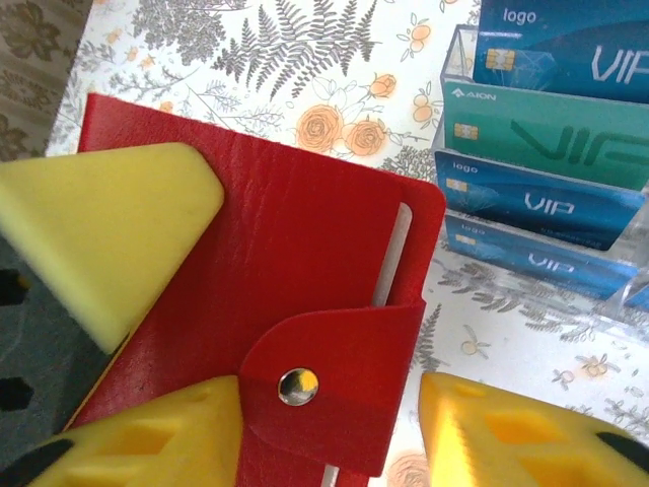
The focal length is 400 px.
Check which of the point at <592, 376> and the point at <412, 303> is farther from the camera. the point at <592, 376>
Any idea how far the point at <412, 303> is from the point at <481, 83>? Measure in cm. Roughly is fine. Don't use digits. eleven centimetres
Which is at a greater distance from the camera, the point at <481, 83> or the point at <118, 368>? the point at <481, 83>
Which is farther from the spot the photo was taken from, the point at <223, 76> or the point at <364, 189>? the point at <223, 76>
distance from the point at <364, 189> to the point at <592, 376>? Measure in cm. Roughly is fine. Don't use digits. twenty centimetres
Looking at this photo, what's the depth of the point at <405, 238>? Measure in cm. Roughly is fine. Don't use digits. nine centimetres
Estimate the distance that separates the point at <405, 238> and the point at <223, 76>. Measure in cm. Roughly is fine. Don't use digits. thirty-two centimetres
